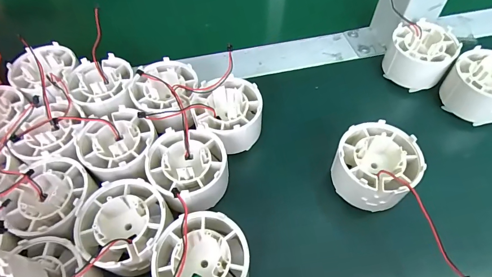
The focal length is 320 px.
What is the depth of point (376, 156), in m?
0.196
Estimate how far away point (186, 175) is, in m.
0.199
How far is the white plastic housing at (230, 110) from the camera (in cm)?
24.4
